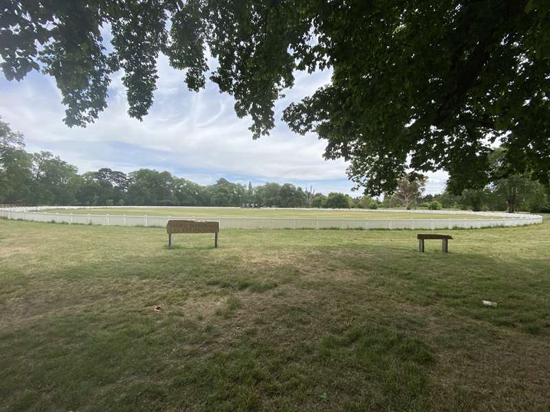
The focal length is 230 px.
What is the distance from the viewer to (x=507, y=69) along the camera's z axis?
393 cm

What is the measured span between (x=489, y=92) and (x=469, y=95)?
1.01 feet

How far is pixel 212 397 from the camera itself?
208 centimetres

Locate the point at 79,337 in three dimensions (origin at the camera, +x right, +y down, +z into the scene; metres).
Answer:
(-2.56, 1.72, 3.05)

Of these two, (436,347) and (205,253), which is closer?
(436,347)

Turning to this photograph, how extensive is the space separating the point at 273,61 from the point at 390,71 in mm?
2360

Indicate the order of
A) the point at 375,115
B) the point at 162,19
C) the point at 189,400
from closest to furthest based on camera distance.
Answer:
the point at 189,400, the point at 375,115, the point at 162,19

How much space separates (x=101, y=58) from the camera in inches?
203

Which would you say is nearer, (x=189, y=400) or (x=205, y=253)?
(x=189, y=400)

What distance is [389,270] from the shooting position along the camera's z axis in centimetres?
608

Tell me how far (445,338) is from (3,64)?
7.67 meters

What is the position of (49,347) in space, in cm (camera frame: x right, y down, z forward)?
(-276, 173, 285)

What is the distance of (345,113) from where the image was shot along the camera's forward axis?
495cm

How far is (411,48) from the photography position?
367 cm

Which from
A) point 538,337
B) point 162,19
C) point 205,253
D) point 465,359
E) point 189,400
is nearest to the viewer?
point 189,400

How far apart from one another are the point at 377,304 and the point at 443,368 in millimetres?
1619

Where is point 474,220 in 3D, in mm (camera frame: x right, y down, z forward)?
(13640, 1013, 15969)

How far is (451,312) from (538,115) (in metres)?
3.66

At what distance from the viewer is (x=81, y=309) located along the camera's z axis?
385cm

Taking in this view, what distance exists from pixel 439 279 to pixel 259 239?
6674 millimetres

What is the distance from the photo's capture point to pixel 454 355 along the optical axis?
2.71 meters

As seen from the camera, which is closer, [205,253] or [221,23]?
[221,23]

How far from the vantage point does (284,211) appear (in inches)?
1704
